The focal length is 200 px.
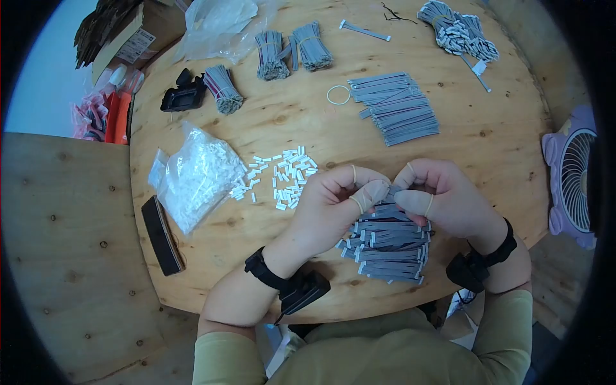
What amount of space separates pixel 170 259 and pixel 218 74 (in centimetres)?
34.7

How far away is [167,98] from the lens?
0.32 metres

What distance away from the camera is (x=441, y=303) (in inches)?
22.60

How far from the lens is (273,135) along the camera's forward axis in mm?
274

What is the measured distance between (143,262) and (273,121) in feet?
1.54

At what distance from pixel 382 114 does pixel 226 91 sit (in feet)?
0.75

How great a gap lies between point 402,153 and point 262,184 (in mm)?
196

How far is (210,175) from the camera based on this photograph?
0.26 metres

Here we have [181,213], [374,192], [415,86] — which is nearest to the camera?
[374,192]

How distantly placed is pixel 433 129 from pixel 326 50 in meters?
0.18

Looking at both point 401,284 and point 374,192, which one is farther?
point 401,284

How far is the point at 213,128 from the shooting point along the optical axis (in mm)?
299

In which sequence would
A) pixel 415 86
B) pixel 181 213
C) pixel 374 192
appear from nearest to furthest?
pixel 374 192, pixel 415 86, pixel 181 213

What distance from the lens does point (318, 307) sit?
0.853ft

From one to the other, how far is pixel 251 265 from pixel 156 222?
261mm

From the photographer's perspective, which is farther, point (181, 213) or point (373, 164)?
point (181, 213)

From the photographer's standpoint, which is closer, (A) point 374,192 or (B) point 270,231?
(A) point 374,192

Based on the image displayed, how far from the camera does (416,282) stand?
0.22 m

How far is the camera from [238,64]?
294mm

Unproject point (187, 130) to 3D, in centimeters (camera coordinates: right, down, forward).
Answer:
(-17.5, -8.8, 26.0)

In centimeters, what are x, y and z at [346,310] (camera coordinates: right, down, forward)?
(6.9, 18.6, 25.1)

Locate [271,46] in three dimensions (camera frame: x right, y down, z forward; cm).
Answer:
(-4.4, -21.2, 23.9)

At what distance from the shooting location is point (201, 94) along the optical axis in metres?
0.31
